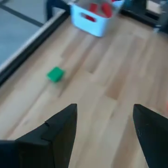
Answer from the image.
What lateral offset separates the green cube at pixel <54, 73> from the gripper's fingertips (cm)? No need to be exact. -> left by 11
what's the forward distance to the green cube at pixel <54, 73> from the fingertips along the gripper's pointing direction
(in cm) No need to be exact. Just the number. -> 29
